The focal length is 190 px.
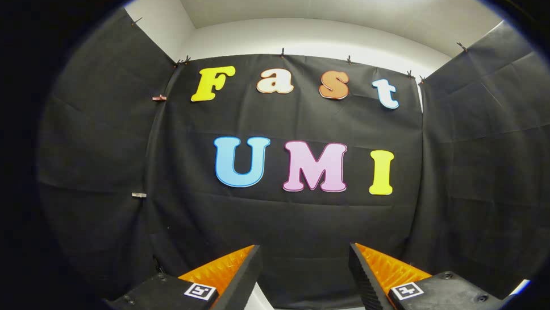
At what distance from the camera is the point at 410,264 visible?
79.8cm

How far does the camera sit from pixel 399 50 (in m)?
1.30

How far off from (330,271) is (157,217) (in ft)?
3.81

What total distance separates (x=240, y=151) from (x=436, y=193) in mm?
1260

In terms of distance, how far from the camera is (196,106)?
117.2cm

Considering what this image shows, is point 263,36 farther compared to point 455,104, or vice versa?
point 263,36

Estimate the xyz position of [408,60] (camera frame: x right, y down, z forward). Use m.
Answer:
(1.250, -1.142, 1.267)

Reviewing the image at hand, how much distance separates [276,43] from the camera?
4.435ft

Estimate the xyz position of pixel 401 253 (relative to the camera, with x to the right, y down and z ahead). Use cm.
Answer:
(82.8, 76.8, 87.0)

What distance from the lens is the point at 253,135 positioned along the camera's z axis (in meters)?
1.08

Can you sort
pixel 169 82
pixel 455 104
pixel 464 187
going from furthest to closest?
pixel 169 82 > pixel 455 104 > pixel 464 187

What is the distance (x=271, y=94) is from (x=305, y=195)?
2.475ft

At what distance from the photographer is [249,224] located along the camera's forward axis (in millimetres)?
939

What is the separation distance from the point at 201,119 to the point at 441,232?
1725mm

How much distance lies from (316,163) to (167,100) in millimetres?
1219

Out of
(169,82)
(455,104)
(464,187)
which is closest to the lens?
(464,187)

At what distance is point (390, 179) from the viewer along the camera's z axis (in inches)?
38.19

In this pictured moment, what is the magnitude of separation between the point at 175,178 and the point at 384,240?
4.485ft

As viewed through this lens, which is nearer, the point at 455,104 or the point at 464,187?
the point at 464,187

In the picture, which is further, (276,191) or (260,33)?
(260,33)

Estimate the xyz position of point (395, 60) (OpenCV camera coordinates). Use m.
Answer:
(1.055, -1.066, 1.264)

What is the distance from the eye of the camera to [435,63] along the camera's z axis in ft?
4.11

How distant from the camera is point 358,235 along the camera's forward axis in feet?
2.95
